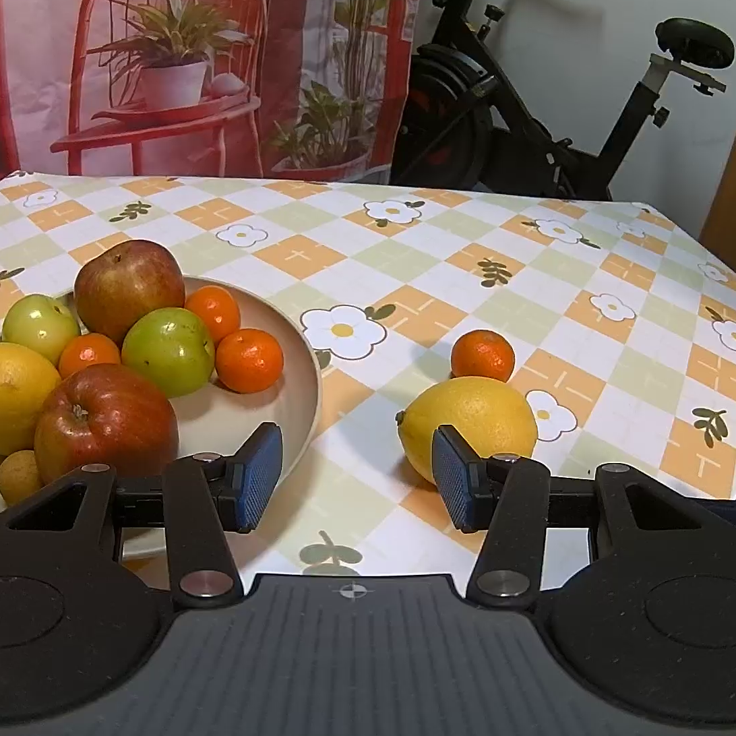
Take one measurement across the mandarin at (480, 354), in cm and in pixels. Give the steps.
True size ≈ 3.7 cm
Edges: (452, 351), (515, 358)
Size in the image = √((515 - 452)² + (358 - 351)²) = 63 px
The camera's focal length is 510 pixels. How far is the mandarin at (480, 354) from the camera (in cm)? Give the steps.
Depth = focal length · true size / size in the image = 510 · 3.7 / 63 = 30.0 cm
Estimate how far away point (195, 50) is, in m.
0.812
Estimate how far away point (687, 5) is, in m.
0.975
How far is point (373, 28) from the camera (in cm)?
111.5
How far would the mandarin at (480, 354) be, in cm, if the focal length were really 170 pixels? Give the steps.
Depth = focal length · true size / size in the image = 170 · 3.7 / 63 = 10.0 cm
